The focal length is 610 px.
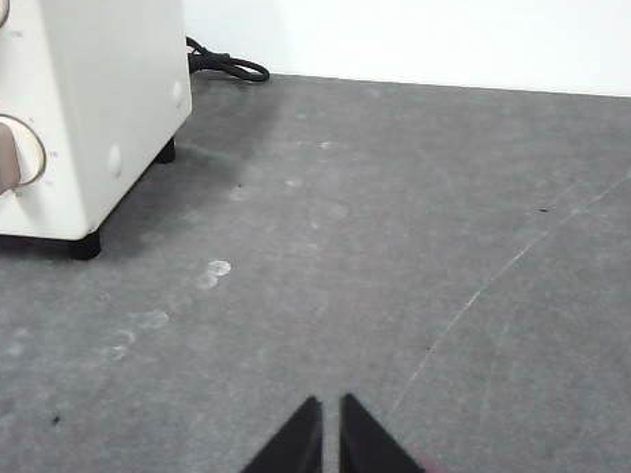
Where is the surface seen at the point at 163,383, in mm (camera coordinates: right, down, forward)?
(-71, 69, 284)

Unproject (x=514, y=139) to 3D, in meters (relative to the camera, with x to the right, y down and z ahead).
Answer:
(0.181, -0.088, 0.559)

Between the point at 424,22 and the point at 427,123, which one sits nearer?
the point at 427,123

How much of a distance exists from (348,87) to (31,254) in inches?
15.83

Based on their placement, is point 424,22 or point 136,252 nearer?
point 136,252

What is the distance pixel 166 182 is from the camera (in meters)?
0.463

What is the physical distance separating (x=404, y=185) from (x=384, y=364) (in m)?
0.204

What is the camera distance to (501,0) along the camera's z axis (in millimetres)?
637

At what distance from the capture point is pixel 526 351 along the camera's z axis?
309 mm

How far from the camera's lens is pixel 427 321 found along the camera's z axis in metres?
0.329

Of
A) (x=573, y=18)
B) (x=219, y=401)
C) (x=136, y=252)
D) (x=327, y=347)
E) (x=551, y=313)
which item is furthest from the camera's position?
(x=573, y=18)

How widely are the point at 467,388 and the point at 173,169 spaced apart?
295 millimetres

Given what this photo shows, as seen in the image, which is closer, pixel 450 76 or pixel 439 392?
pixel 439 392

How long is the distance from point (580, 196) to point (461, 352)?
0.220 meters

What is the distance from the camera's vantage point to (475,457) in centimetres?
25.2

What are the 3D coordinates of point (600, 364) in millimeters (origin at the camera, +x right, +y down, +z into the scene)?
(142, 64, 302)

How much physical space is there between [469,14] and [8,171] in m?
0.500

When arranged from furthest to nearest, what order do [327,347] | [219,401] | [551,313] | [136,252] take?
[136,252], [551,313], [327,347], [219,401]

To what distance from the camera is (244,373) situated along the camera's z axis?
29.2cm

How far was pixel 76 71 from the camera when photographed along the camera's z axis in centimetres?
31.1

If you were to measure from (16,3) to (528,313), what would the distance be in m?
0.293

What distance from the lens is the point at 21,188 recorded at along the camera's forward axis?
323 mm

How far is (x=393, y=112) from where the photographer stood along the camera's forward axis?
609 millimetres
